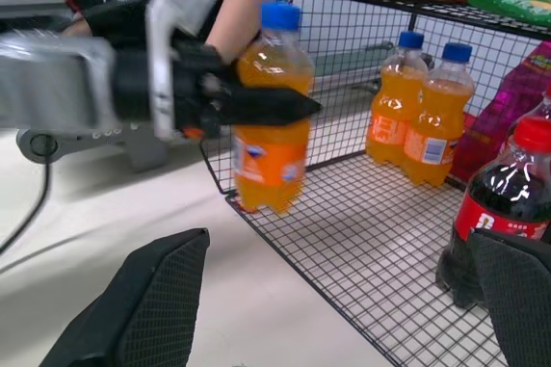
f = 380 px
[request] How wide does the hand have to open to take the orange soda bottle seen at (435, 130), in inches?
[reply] Somewhere near 2.0 in.
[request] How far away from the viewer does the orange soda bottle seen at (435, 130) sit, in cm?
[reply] It's 41.8 cm away.
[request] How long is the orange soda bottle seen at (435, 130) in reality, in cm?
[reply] Around 15.5 cm long.
